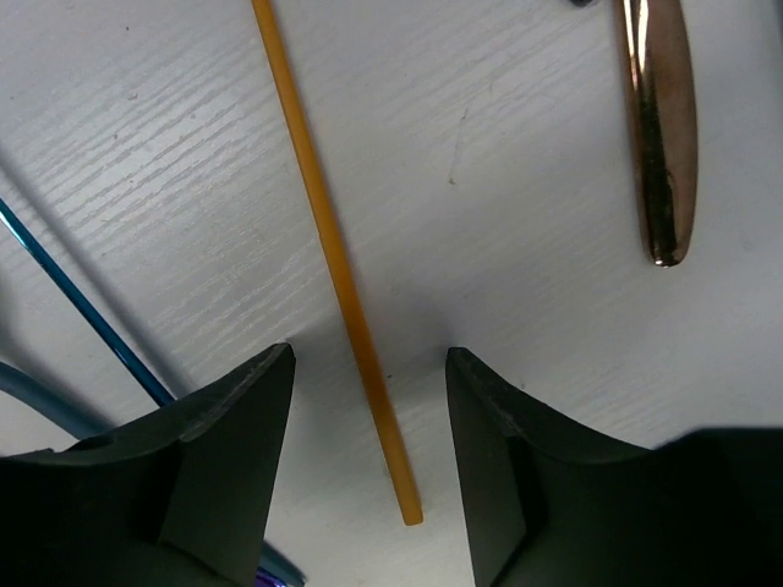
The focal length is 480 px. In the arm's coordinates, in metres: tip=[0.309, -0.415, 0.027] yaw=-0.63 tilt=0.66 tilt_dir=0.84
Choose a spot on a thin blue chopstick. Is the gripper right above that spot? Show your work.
Thin blue chopstick: at (86, 307)
Spot straight below the gripper: (369, 355)
Gap right in the picture: about -0.083 m
Gap up in the picture: about 0.017 m
Picture right, in the arm's axes = (cos(yaw), sin(yaw)) = (cos(-0.63), sin(-0.63)) = (0.808, -0.589)
Picture up, in the arm's axes = (-sin(yaw), cos(yaw)) = (0.589, 0.808)
Move = gap right * picture right + gap up * picture up = -0.083 * (0.808, -0.589) + 0.017 * (0.589, 0.808) = (-0.057, 0.063) m
Goal = tip + move = (0.309, -0.415) + (-0.057, 0.063) = (0.252, -0.352) m
Length of the move = sqrt((-0.057)^2 + 0.063^2) = 0.085 m
Lined up (within 0.02 m)? 0.085 >= 0.02, so no
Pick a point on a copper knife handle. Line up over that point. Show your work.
Copper knife handle: at (657, 136)
Spot straight below the gripper: (369, 355)
Gap right in the picture: about 0.078 m
Gap up in the picture: about 0.064 m
Picture right, in the arm's axes = (cos(yaw), sin(yaw)) = (cos(-0.63), sin(-0.63)) = (0.808, -0.589)
Picture up, in the arm's axes = (-sin(yaw), cos(yaw)) = (0.589, 0.808)
Move = gap right * picture right + gap up * picture up = 0.078 * (0.808, -0.589) + 0.064 * (0.589, 0.808) = (0.101, 0.006) m
Goal = tip + move = (0.309, -0.415) + (0.101, 0.006) = (0.410, -0.409) m
Length of the move = sqrt(0.101^2 + 0.006^2) = 0.101 m
Lined up before the move (within 0.02 m)? 0.101 >= 0.02, so no
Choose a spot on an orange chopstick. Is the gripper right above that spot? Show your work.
Orange chopstick: at (332, 245)
Spot straight below the gripper: (369, 355)
Gap right in the picture: about -0.010 m
Gap up in the picture: about 0.035 m
Picture right, in the arm's axes = (cos(yaw), sin(yaw)) = (cos(-0.63), sin(-0.63)) = (0.808, -0.589)
Picture up, in the arm's axes = (-sin(yaw), cos(yaw)) = (0.589, 0.808)
Move = gap right * picture right + gap up * picture up = -0.010 * (0.808, -0.589) + 0.035 * (0.589, 0.808) = (0.013, 0.034) m
Goal = tip + move = (0.309, -0.415) + (0.013, 0.034) = (0.322, -0.381) m
Length of the move = sqrt(0.013^2 + 0.034^2) = 0.036 m
Lined up (within 0.02 m)? 0.036 >= 0.02, so no
